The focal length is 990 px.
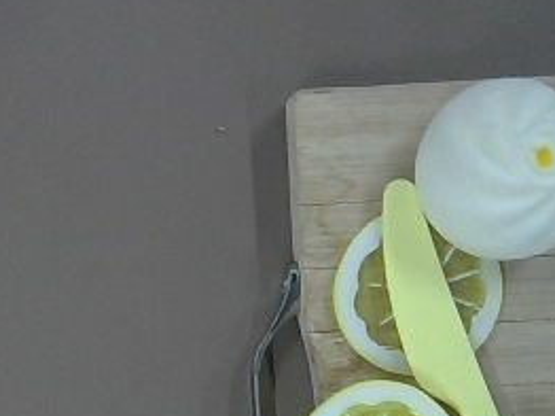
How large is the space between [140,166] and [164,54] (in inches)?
1.64

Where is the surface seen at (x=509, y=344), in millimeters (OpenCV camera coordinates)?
(81, 49, 361)

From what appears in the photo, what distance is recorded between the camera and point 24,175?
13.87 inches

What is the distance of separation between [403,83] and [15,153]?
14.4 centimetres

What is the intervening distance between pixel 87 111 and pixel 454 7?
0.457ft

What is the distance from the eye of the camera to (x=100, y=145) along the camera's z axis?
0.36 m

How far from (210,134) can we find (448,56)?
0.300ft

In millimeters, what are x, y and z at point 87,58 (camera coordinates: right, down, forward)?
(-69, -54, 360)

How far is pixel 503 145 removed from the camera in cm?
32.7

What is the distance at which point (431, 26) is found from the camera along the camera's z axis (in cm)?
38.2

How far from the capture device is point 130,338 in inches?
13.91

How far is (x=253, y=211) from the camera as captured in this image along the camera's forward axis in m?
0.36

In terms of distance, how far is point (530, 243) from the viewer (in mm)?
335

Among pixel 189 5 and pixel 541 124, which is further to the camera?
pixel 189 5

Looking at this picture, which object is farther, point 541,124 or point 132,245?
point 132,245

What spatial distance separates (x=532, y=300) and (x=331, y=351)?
2.91 inches

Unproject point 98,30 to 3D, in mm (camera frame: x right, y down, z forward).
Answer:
(-65, -64, 362)

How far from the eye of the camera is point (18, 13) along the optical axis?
35.7 cm

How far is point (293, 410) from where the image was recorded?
14.23 inches
